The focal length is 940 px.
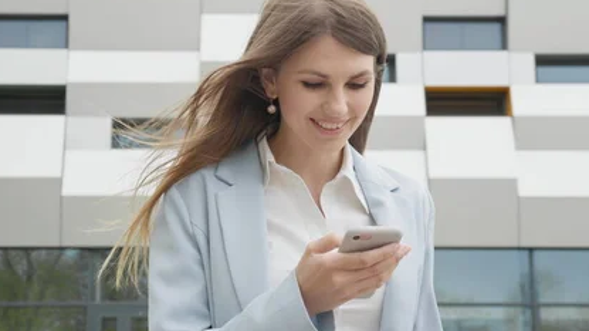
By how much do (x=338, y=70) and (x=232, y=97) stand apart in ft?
1.14

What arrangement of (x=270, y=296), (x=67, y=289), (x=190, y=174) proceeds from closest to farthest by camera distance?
1. (x=270, y=296)
2. (x=190, y=174)
3. (x=67, y=289)

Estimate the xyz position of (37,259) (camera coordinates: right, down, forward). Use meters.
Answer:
(-3.31, 1.21, 11.94)

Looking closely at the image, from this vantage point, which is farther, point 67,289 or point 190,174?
point 67,289

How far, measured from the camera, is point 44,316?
1186 centimetres

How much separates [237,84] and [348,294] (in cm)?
65

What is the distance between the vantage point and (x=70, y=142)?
1206cm

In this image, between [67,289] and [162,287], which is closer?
[162,287]

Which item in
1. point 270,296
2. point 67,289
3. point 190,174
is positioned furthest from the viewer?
point 67,289

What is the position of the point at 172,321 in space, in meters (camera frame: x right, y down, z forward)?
(-0.23, 0.30, 1.79)

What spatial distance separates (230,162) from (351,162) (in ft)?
0.91

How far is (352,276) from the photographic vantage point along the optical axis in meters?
1.63

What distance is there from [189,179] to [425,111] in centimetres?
1052

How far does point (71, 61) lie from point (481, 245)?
585 centimetres

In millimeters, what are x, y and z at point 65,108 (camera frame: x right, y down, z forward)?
(-3002, -746, 12221)

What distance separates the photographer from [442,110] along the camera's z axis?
1283 cm

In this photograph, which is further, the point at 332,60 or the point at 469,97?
the point at 469,97

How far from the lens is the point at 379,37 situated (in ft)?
6.38

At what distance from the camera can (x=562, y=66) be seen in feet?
41.9

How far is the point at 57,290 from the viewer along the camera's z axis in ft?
39.1

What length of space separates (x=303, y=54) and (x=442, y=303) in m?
10.7

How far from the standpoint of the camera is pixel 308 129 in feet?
6.38

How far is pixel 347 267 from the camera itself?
161 centimetres
